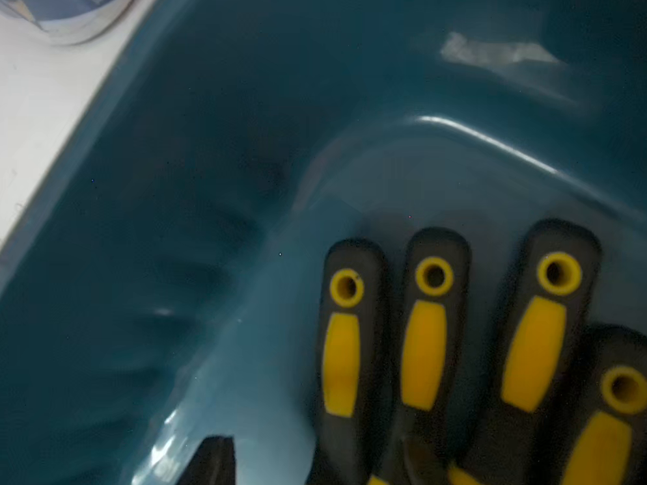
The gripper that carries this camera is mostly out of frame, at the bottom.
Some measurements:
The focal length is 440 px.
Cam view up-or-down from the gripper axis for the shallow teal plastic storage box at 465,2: up
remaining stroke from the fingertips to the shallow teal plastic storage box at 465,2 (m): 0.026
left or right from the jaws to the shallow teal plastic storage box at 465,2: right
